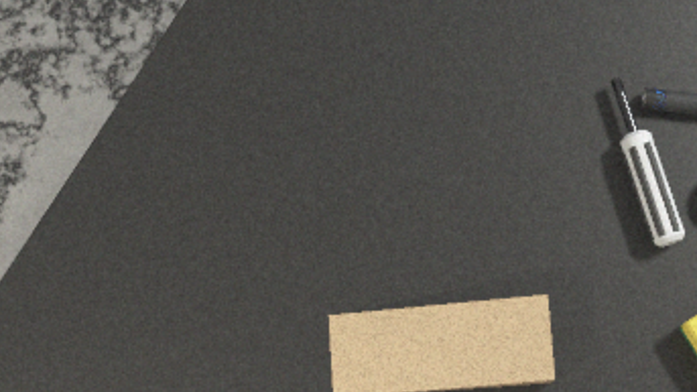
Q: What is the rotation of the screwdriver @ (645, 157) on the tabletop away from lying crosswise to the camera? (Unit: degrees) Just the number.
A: 74
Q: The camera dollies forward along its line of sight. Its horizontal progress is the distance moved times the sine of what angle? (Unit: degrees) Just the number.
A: 13
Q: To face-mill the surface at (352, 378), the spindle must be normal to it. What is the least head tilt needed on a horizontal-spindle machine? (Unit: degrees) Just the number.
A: 79
